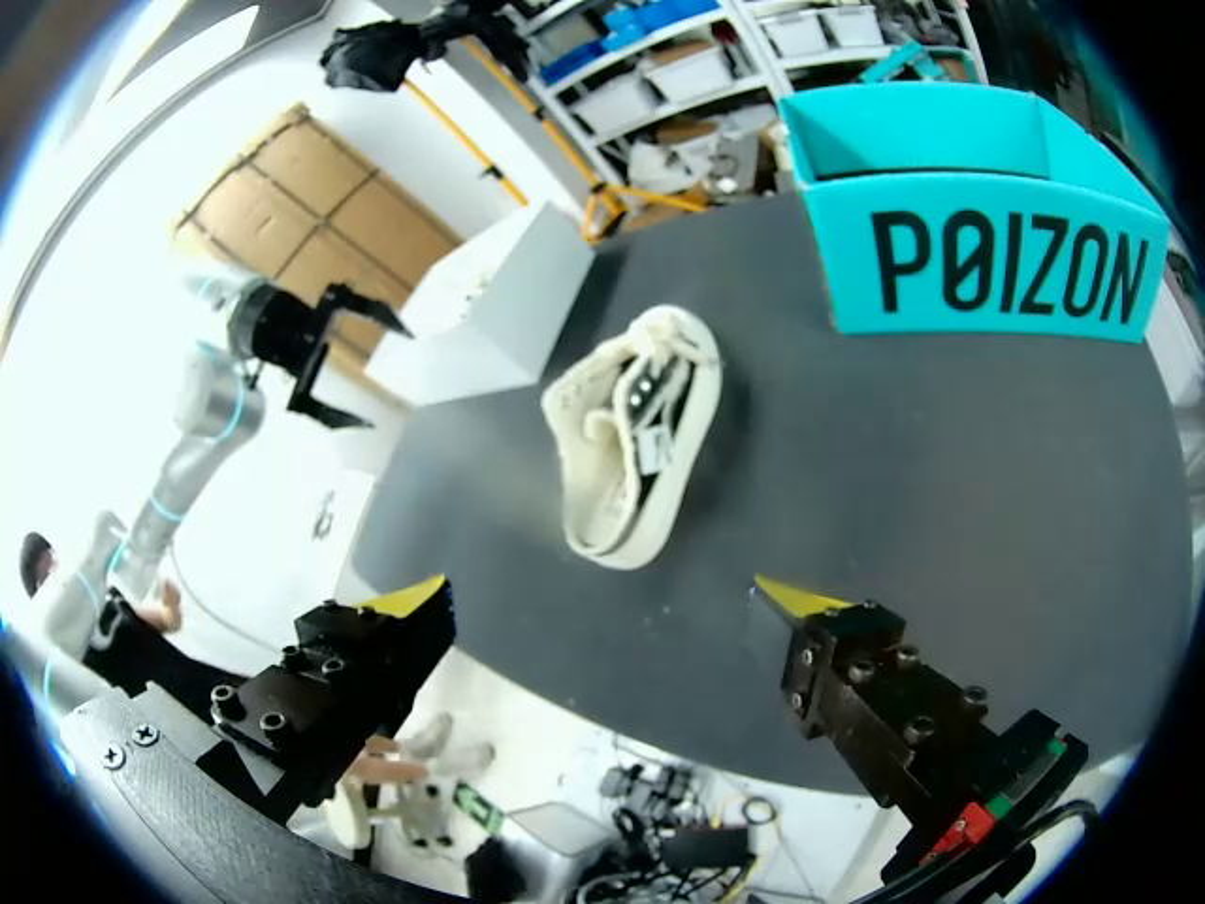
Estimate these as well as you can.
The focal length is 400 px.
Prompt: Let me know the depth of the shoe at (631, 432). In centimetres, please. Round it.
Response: 29 centimetres

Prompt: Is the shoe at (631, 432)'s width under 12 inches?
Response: Yes

